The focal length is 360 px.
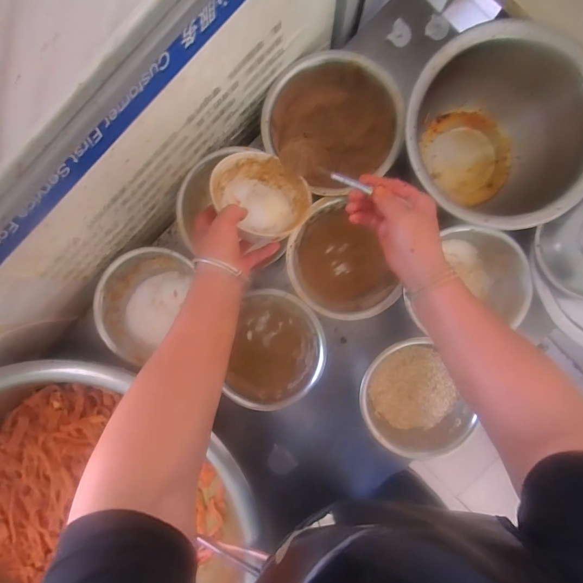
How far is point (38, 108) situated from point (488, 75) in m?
0.60

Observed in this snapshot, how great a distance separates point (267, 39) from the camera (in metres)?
0.43

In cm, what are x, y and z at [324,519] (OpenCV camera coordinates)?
(3.6, 24.9, 38.9)

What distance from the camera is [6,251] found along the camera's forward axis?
366mm

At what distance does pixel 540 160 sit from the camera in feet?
1.86

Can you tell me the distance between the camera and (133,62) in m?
0.31

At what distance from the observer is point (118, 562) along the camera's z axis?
0.21 m

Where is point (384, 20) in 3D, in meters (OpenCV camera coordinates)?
(0.158, -0.462, 0.608)

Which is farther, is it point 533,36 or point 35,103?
point 533,36

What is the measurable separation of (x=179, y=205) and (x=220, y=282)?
0.24 meters

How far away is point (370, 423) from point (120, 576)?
416 millimetres

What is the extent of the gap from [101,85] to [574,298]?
66.0 centimetres

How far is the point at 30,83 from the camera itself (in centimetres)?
26.8

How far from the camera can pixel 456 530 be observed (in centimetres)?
28.0

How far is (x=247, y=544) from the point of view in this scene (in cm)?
49.3

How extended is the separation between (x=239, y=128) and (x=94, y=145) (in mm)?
273

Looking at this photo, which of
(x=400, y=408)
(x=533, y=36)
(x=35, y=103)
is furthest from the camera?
(x=400, y=408)

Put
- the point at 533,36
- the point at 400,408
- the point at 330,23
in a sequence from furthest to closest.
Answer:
1. the point at 400,408
2. the point at 330,23
3. the point at 533,36

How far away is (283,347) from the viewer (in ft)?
2.05

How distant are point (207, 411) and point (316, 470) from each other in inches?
15.27

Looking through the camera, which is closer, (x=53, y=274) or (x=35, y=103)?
(x=35, y=103)

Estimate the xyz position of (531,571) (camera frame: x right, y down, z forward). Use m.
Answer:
(0.148, 0.173, 0.220)

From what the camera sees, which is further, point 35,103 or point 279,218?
point 279,218
